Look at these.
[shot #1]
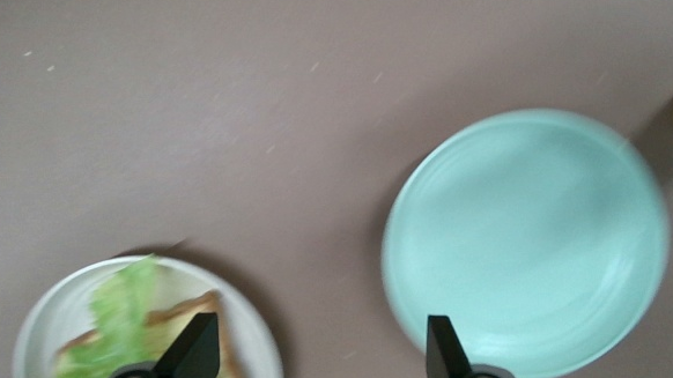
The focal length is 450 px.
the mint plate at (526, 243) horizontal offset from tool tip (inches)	right 6
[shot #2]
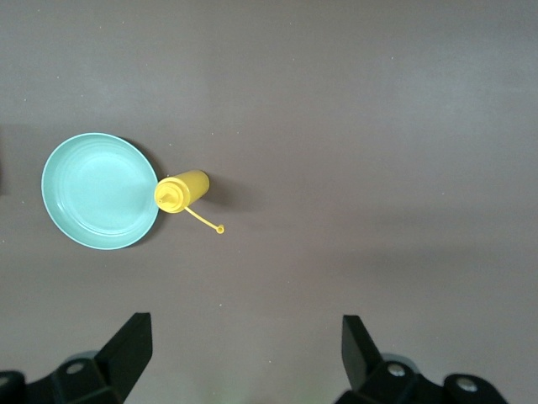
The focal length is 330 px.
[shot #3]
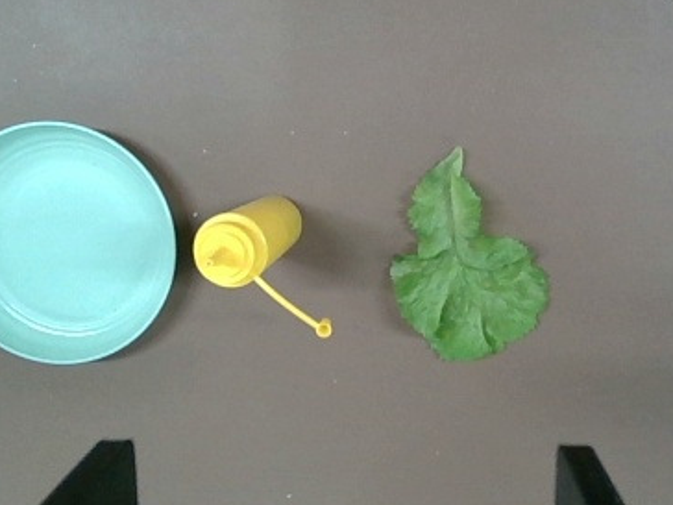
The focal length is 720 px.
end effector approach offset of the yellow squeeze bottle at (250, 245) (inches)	11
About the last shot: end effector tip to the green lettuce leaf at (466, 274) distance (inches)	16
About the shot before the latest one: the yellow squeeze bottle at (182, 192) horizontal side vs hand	left
